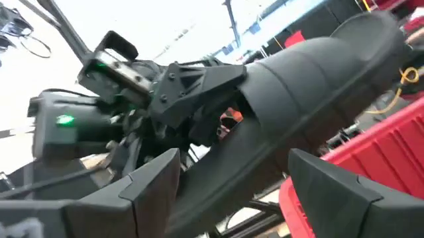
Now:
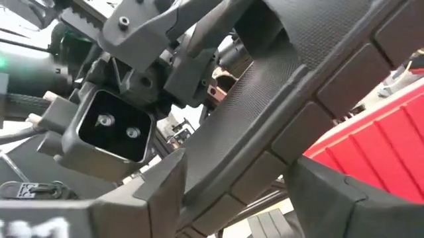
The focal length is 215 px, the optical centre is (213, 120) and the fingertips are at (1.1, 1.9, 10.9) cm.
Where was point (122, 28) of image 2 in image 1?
[162, 101]
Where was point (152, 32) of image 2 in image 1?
[183, 105]
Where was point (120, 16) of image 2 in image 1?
[162, 94]
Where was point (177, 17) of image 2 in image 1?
[199, 98]
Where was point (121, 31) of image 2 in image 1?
[162, 103]
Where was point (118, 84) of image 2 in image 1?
[155, 134]
